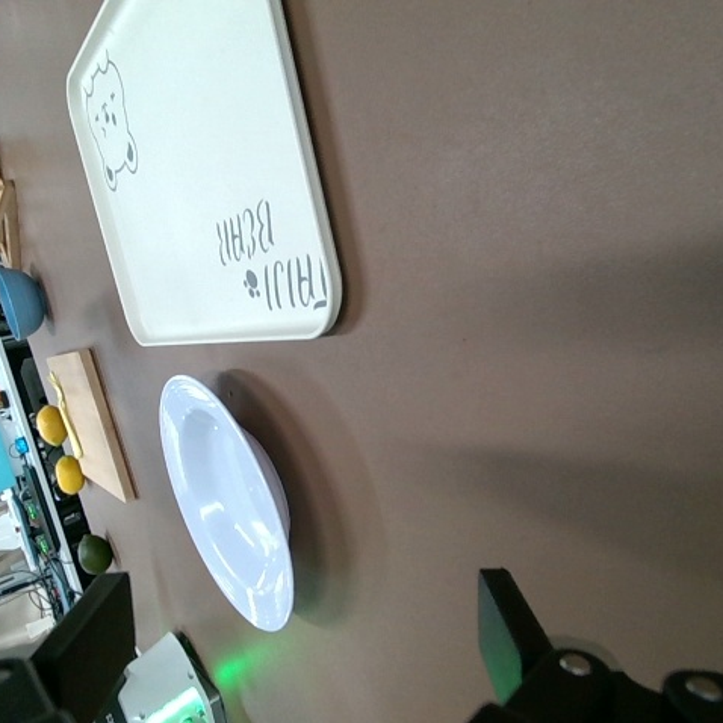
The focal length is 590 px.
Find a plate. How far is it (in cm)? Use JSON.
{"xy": [226, 483], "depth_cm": 52.5}
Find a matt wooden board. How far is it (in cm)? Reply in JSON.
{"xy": [105, 468], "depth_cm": 94.3}
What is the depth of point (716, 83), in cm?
15.8
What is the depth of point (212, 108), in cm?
37.2
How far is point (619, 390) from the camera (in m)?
0.21
